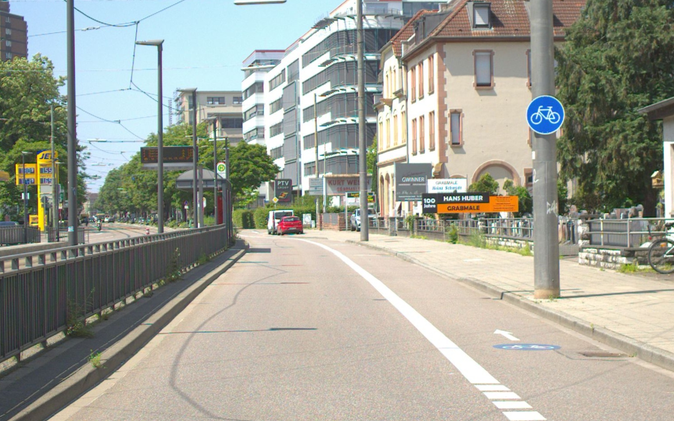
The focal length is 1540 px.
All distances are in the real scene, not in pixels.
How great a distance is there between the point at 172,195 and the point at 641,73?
23.5 m

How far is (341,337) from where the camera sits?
1855 centimetres

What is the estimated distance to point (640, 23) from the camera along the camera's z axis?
4861cm

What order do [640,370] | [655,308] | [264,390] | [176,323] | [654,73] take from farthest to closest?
[654,73] → [655,308] → [176,323] → [640,370] → [264,390]

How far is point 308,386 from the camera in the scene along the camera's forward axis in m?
13.2

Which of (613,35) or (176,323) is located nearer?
(176,323)

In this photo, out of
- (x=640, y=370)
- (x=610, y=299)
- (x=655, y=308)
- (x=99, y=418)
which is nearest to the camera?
(x=99, y=418)

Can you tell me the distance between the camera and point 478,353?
16652 mm

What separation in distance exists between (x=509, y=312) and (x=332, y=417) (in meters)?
12.3

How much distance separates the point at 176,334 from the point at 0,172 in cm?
2570

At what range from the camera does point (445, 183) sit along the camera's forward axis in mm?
78817

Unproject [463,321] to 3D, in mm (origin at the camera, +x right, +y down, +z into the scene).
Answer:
(1750, 1530, 21270)

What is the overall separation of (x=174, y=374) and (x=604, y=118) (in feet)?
119

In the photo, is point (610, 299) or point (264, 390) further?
point (610, 299)

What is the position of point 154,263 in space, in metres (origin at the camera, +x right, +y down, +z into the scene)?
(-2.93, 0.85, 24.70)

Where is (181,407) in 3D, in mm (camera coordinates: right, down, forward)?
(-1173, 1481, 11609)

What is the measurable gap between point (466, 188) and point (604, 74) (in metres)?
30.5

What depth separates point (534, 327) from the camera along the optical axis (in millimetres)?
20165

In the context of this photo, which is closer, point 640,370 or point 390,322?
point 640,370

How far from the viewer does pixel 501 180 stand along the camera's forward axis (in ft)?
253

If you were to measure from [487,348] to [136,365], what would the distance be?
426 centimetres

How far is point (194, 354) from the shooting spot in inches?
644

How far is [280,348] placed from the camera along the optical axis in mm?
17139
